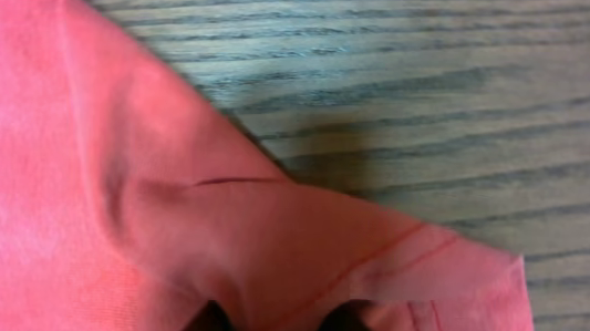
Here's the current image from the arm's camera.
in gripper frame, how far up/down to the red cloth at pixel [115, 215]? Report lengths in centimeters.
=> up 2.4
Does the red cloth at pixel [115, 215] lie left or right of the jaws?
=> left
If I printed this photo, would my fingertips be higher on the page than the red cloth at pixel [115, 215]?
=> no
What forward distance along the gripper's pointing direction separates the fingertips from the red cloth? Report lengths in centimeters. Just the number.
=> 0.9
